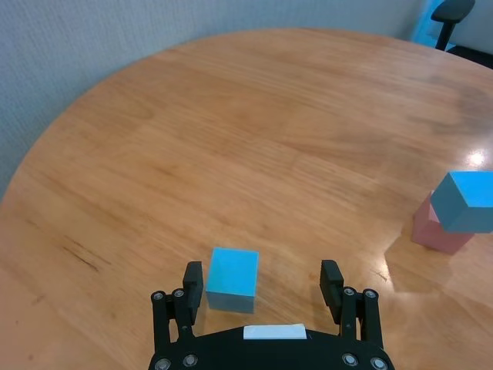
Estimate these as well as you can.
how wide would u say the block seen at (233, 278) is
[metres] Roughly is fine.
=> Approximately 0.03 metres.
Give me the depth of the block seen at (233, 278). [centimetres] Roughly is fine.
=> That's 18 centimetres.
